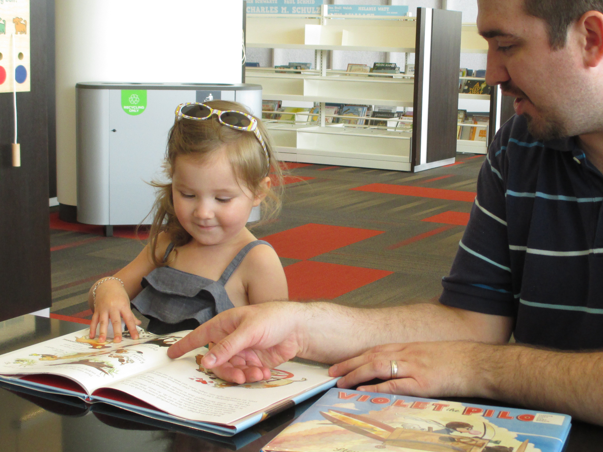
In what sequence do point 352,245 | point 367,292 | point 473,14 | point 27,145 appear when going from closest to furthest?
point 27,145 → point 367,292 → point 352,245 → point 473,14

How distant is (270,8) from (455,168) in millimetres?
2614

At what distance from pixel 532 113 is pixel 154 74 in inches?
156

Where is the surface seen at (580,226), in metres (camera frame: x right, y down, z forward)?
(0.40, 0.00, 1.15)

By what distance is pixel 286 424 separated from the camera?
2.71 feet

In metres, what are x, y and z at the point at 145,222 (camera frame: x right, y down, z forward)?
(-0.90, -0.02, 4.81)

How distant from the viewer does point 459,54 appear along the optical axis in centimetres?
806

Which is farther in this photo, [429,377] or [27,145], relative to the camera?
[27,145]

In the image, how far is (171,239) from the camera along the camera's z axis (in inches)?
65.2

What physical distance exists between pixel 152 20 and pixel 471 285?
3.89 metres

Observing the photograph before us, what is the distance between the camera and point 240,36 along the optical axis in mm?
5226

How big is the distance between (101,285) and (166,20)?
363 cm

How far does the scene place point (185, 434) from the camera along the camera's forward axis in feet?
2.62

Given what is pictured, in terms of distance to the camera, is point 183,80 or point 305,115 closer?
point 183,80

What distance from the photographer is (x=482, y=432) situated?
773 millimetres

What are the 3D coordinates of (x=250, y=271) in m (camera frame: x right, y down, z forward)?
(-0.10, 0.09, 1.58)

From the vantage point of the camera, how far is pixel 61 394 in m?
0.91

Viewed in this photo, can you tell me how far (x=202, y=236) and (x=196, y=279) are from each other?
91 millimetres

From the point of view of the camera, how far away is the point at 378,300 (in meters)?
3.49

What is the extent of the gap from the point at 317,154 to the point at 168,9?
11.9 feet

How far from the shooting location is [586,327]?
1.14 metres

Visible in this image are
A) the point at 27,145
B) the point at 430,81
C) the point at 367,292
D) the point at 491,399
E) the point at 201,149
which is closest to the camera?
the point at 491,399

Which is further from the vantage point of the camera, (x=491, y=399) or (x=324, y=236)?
(x=324, y=236)
